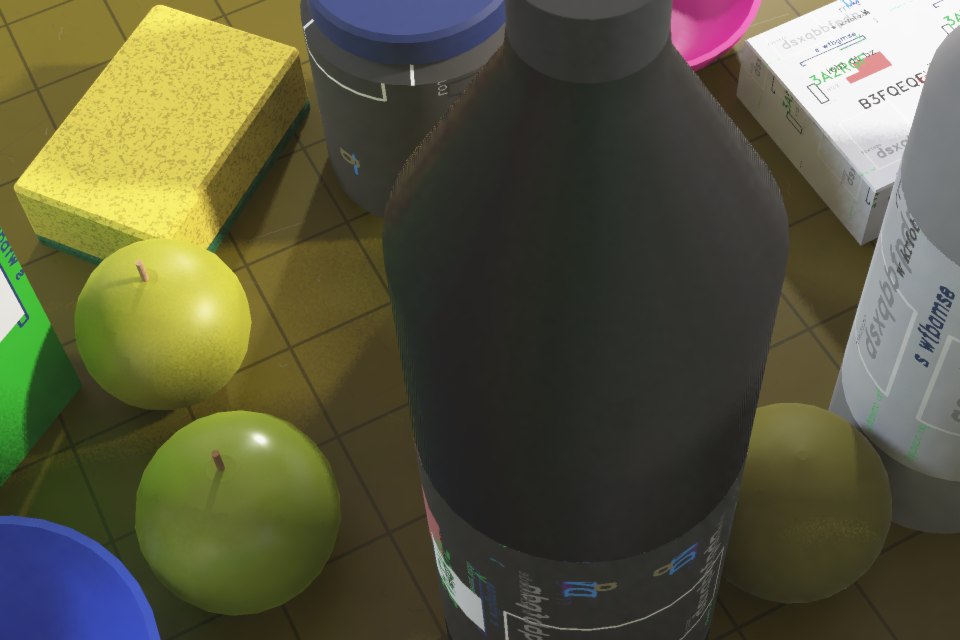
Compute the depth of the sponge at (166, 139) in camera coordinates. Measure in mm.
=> Maybe 604mm.
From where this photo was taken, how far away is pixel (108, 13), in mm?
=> It's roughly 697mm from the lens.
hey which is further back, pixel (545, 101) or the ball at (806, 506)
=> My answer is the ball at (806, 506).
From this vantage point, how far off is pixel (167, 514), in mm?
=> I'd say 490mm.
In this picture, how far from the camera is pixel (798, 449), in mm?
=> Maybe 482mm.
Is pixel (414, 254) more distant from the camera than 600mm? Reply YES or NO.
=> NO
